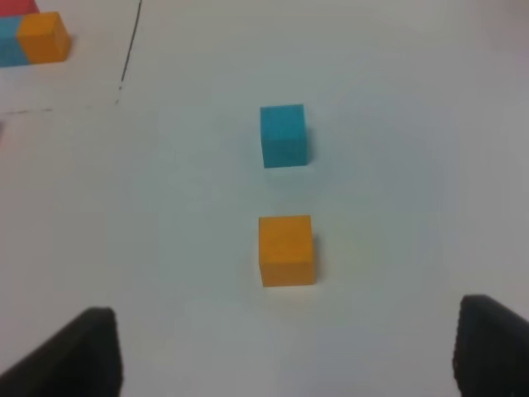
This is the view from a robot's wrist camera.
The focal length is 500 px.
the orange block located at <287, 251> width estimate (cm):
4
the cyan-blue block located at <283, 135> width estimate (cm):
4
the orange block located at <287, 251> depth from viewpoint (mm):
364
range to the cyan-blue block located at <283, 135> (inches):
17
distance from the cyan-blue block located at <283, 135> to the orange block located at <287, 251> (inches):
5
